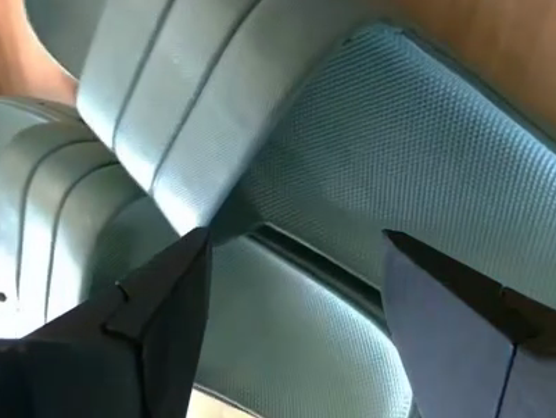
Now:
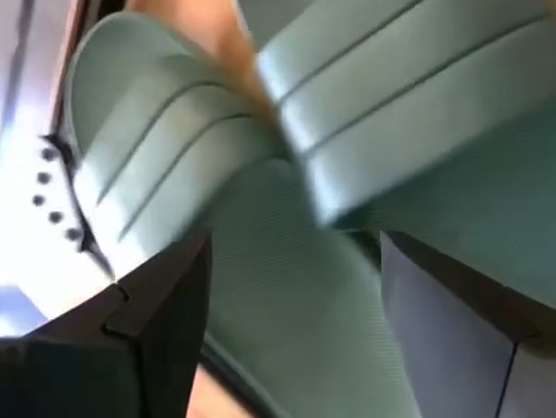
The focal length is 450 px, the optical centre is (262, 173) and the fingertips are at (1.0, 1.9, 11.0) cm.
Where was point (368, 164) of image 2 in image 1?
[204, 172]
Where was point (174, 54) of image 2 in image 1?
[26, 127]
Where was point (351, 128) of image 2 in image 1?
[173, 145]
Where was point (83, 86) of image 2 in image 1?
out of view
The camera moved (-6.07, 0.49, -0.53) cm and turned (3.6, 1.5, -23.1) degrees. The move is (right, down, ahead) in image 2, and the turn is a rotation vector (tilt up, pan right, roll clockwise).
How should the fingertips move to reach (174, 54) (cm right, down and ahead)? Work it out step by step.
In image 1: (26, 127)
Lens distortion: small
Without the rotation = (26, 127) rotated by (-3.6, -1.5, 23.1) degrees = (45, 63)
Disparity in x = 45 - 174 = -129 px
Pixels from centre = 45 - 262 = -217 px
Depth = (focal length · move right - pixels from centre · move ahead) / disparity = (450 · (-6.07) - (-217) · (-0.53)) / (-129) = (-2731.5 - 115.01) / (-129) = -2846.51 / (-129) = 22.1 cm
Right of the camera = (x - centre x) · depth / focal length = (174 - 262) · 22.1 / 450 = -4.3 cm
Down from the camera = (y - centre y) · depth / focal length = (54 - 173) · 22.1 / 450 = -5.8 cm
Offset = (right, down, depth) - fingertips = (-4.3, -5.8, 22.1) - (1.0, 1.9, 11.0) = (-5.3, -7.7, 11.1) cm
Between the fingers? no
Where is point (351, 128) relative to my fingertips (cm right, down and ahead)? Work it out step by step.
In image 1: (173, 145)
Lens distortion: small
Without the rotation = (173, 145) rotated by (-3.6, -1.5, 23.1) degrees = (174, 137)
Disparity in x = 174 - 351 = -177 px
Pixels from centre = 174 - 262 = -88 px
Depth = (focal length · move right - pixels from centre · move ahead) / disparity = (450 · (-6.07) - (-88) · (-0.53)) / (-177) = (-2731.5 - 46.64) / (-177) = -2778.14 / (-177) = 15.7 cm
Right of the camera = (x - centre x) · depth / focal length = (351 - 262) · 15.7 / 450 = 3.1 cm
Down from the camera = (y - centre y) · depth / focal length = (128 - 173) · 15.7 / 450 = -1.6 cm
Offset = (right, down, depth) - fingertips = (3.1, -1.6, 15.7) - (1.0, 1.9, 11.0) = (2.1, -3.5, 4.7) cm
Between the fingers? no
